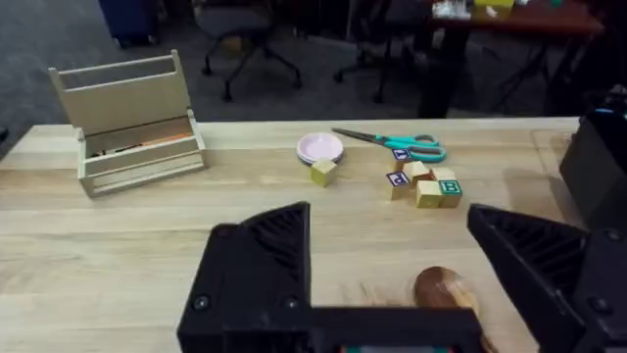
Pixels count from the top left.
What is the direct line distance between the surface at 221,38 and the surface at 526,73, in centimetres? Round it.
193 cm

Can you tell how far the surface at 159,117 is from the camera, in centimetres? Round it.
62 cm

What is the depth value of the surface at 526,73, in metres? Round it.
2.27 m

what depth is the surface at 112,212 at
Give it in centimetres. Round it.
53 cm

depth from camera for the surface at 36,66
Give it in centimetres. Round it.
276 cm

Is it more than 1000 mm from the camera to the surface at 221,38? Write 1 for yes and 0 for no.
1

